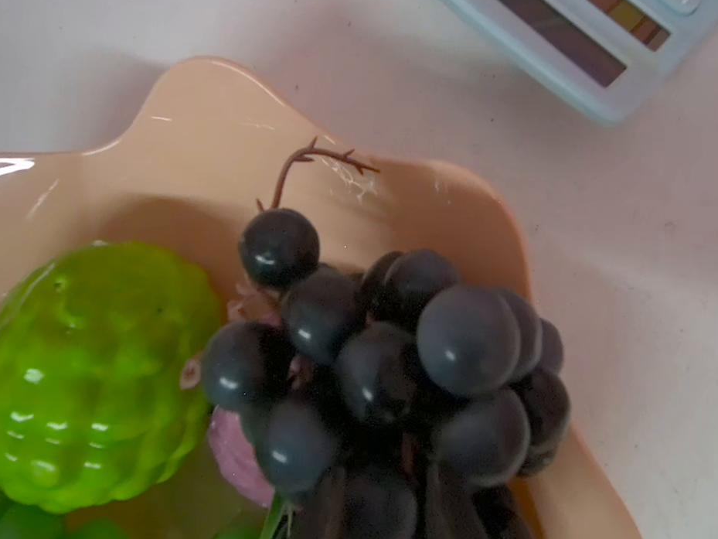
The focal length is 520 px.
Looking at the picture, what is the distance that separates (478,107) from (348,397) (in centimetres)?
14.3

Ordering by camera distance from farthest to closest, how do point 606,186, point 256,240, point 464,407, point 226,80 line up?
point 606,186, point 226,80, point 256,240, point 464,407

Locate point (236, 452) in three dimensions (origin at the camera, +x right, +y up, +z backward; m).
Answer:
(-0.035, -0.049, -0.163)

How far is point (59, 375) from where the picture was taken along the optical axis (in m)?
0.150

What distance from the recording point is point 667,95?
18.9cm

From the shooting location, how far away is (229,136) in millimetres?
172

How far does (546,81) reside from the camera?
6.31 inches

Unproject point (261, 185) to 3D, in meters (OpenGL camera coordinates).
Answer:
(-0.034, 0.029, -0.183)

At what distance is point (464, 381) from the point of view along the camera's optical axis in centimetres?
9.4

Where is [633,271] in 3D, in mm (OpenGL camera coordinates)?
(103, 0, -190)

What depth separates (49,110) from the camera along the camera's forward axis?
25.4 centimetres

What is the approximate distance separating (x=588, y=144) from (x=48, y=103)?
0.250 metres

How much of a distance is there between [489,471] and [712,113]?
0.168 m

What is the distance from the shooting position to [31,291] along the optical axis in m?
0.156

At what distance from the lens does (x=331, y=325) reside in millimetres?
108

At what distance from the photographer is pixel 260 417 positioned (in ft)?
0.385

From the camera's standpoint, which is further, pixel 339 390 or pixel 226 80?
pixel 226 80

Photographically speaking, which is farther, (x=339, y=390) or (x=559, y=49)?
(x=559, y=49)

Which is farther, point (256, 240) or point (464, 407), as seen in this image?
point (256, 240)

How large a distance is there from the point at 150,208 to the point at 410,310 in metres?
0.126

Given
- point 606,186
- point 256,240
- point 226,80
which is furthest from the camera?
point 606,186

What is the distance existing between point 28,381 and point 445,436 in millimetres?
114

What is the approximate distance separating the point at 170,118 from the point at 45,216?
6.0 centimetres
